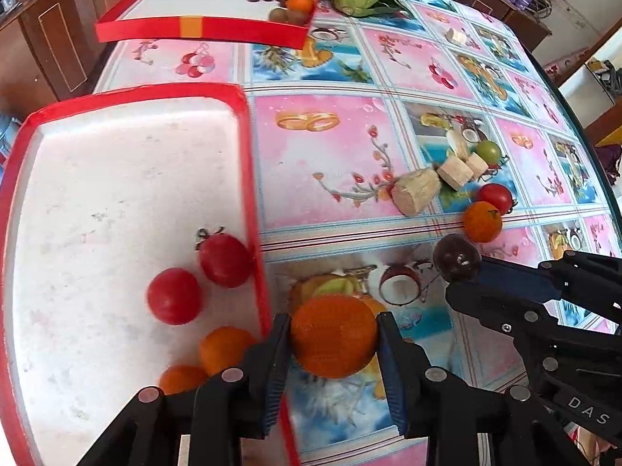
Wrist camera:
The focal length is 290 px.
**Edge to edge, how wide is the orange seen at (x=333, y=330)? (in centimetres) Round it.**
Approximately 3cm.

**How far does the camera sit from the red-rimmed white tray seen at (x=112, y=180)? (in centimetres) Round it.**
Approximately 16cm.

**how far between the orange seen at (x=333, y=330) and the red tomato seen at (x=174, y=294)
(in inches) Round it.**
Approximately 3in.

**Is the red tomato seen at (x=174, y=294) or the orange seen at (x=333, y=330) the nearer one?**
The orange.

